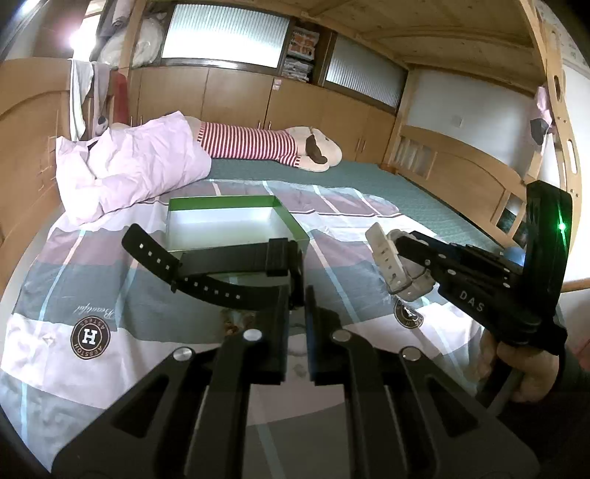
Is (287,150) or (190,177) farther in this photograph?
(287,150)

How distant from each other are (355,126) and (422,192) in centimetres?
66.9

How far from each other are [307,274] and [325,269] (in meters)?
0.050

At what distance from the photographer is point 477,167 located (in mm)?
1026

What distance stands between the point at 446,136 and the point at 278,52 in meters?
1.227

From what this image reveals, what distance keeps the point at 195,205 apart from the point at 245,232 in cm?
14.0

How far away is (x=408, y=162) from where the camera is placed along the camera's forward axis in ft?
5.147

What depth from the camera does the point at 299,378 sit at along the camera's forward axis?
10.70 inches

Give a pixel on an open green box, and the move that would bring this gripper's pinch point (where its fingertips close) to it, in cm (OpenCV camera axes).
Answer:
(236, 225), offset (-14.7, -5.6, 42.7)

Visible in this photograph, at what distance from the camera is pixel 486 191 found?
3.268 feet

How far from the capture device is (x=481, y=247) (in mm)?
840

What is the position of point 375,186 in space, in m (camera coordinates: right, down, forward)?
(0.436, -0.256, 1.158)

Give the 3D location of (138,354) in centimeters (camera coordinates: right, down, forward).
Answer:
(-21.8, 16.8, 22.5)

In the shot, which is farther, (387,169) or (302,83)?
(387,169)

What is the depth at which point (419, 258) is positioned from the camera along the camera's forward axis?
0.558 feet

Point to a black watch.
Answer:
[221,265]

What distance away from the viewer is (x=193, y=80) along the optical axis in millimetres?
926

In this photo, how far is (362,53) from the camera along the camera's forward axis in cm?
118.0

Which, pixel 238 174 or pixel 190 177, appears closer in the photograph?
pixel 190 177
